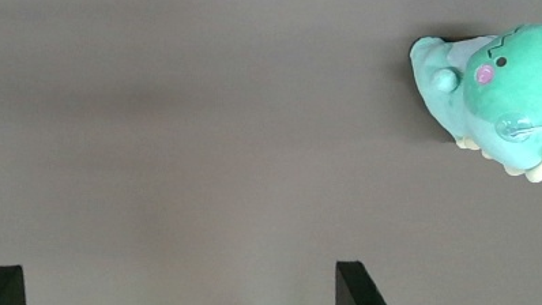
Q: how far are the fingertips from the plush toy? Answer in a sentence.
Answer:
The gap is 0.370 meters.
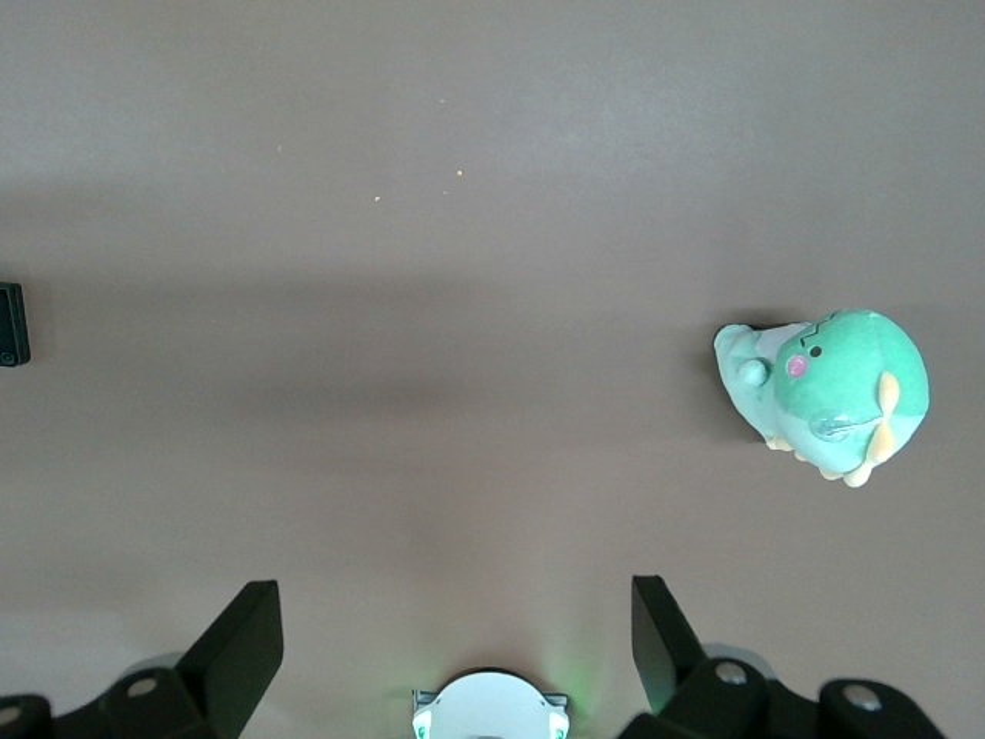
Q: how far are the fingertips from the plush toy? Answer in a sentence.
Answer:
The gap is 0.372 meters.
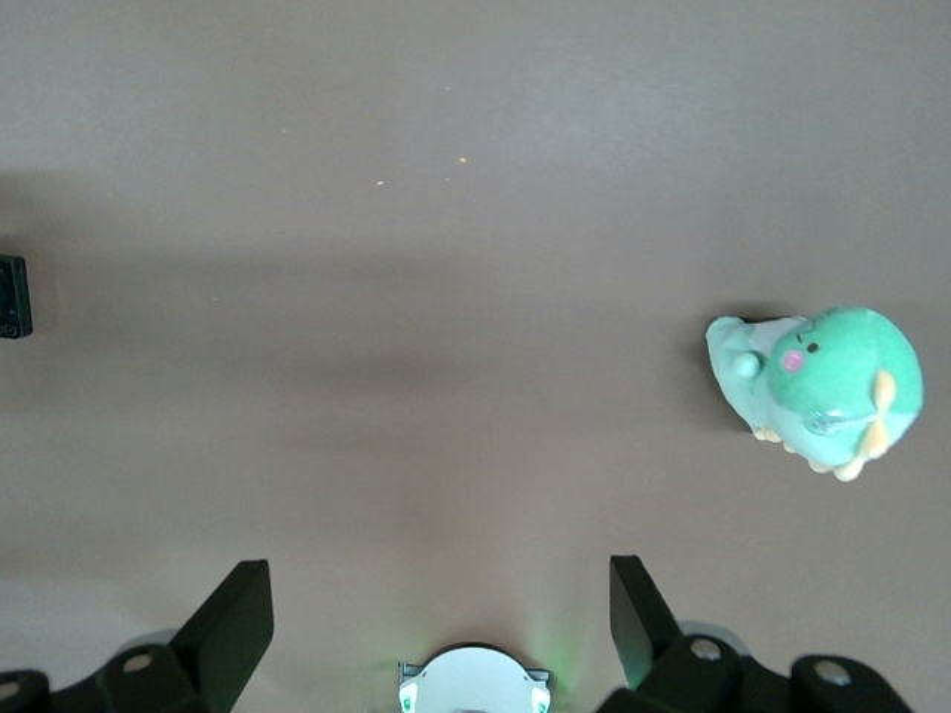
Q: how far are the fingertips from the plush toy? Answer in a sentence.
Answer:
The gap is 0.376 meters.
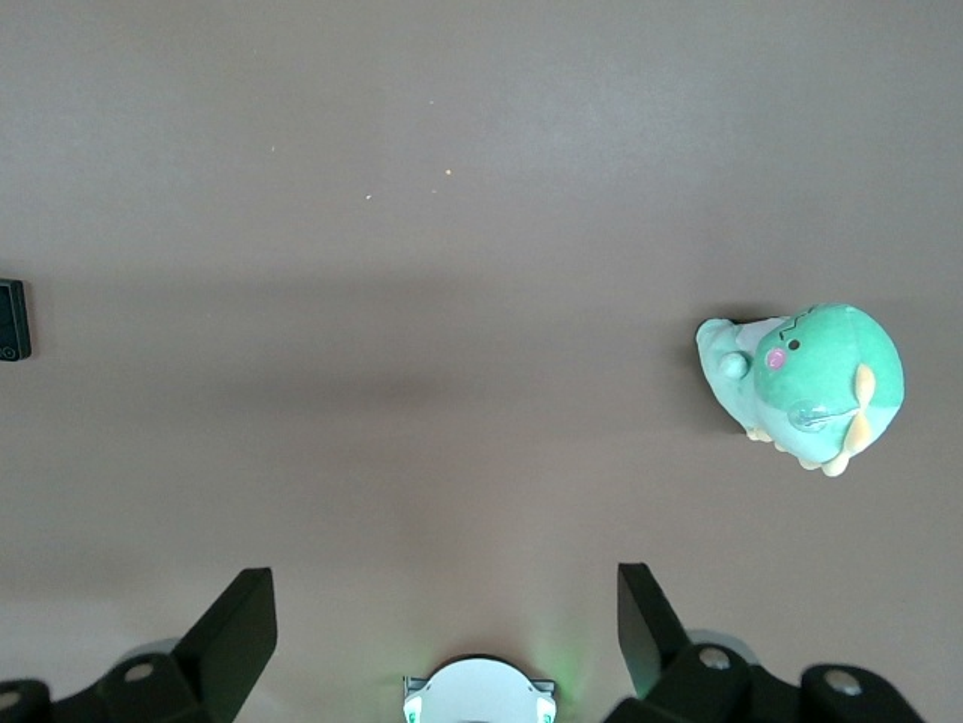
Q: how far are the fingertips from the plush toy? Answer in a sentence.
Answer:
The gap is 0.373 meters.
